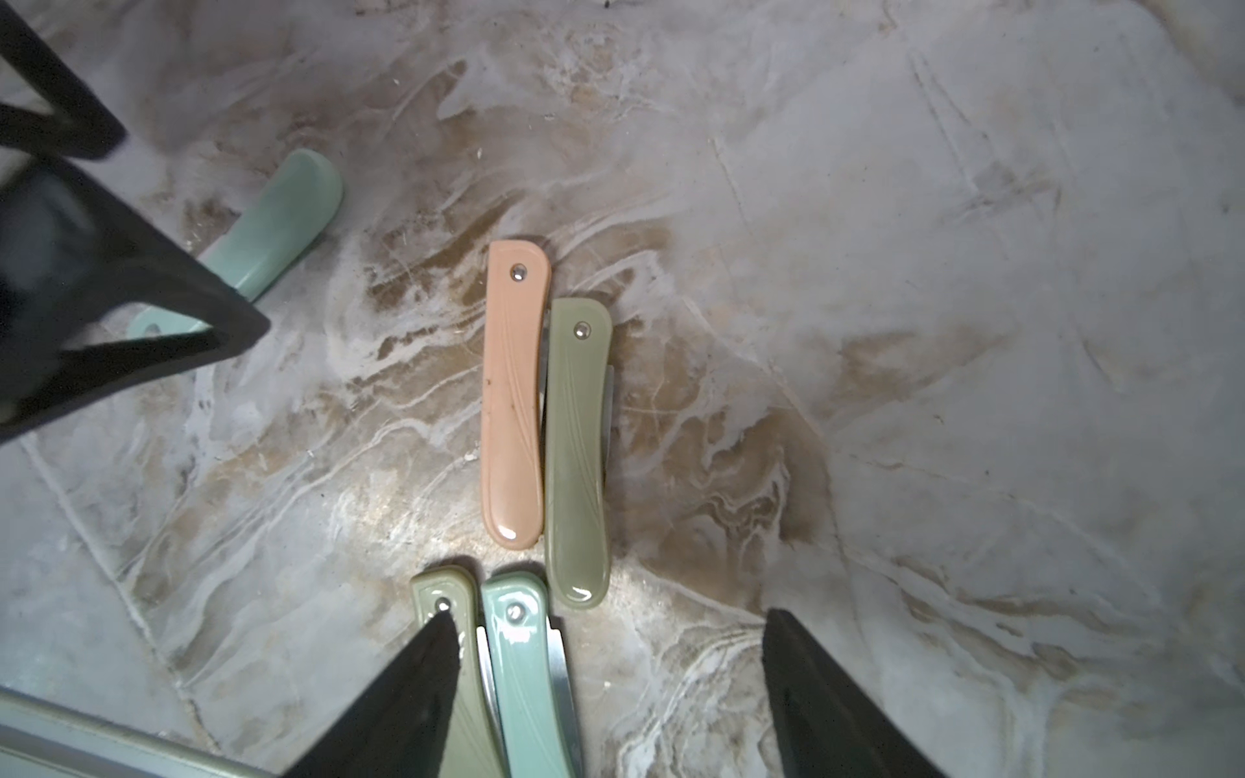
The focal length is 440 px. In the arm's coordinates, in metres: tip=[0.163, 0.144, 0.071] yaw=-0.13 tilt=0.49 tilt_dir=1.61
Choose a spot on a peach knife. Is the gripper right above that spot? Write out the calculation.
Peach knife: at (513, 397)
Going straight down, the gripper lands at: (631, 541)
Error right in the image ~ -0.040 m
Error up in the image ~ 0.047 m
Image right, in the arm's axes = (cos(yaw), sin(yaw)) = (cos(-0.13), sin(-0.13)) = (0.992, -0.130)
Image up, in the arm's axes = (-sin(yaw), cos(yaw)) = (0.130, 0.992)
Move = error right * image right + error up * image up = -0.040 * (0.992, -0.130) + 0.047 * (0.130, 0.992) = (-0.034, 0.052) m
New position = tip + move = (0.163, 0.144) + (-0.034, 0.052) = (0.129, 0.196) m
Distance to move = sqrt((-0.034)**2 + 0.052**2) = 0.062 m
Lined up (within 0.02 m)? 0.062 >= 0.02, so no
